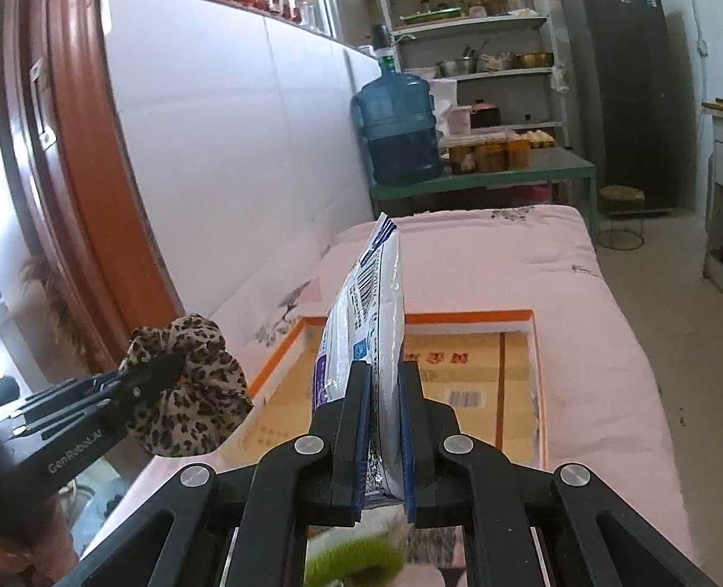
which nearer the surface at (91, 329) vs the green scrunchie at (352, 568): green scrunchie at (352, 568)
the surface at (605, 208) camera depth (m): 1.653
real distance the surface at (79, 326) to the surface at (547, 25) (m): 2.640
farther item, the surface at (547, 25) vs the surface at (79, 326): surface at (547, 25)
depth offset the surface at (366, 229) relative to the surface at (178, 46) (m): 0.451
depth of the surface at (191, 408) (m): 0.189
